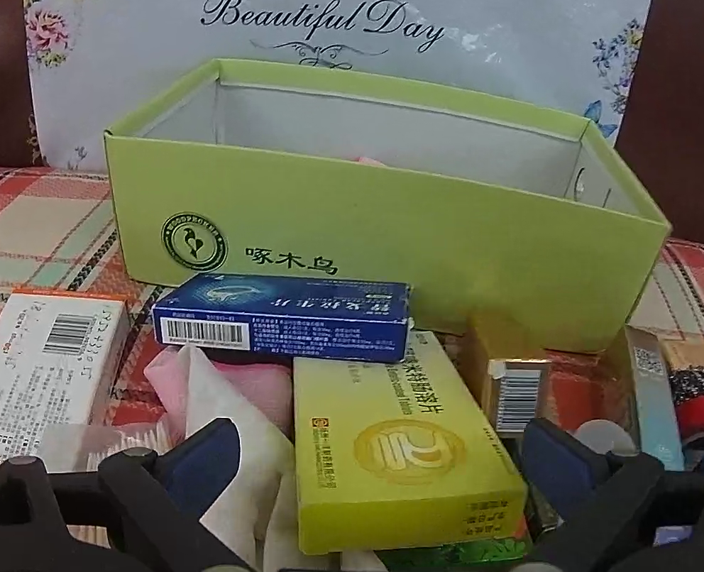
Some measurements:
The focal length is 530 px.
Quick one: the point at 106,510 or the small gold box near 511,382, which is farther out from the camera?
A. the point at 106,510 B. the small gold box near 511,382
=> B. the small gold box near 511,382
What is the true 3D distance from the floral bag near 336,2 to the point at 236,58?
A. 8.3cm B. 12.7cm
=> A. 8.3cm
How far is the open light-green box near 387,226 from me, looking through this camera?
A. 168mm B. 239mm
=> B. 239mm
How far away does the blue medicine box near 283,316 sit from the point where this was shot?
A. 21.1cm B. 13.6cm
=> A. 21.1cm
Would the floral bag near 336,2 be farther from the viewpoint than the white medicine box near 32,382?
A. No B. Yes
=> B. Yes
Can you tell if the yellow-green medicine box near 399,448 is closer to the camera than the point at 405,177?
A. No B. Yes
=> B. Yes
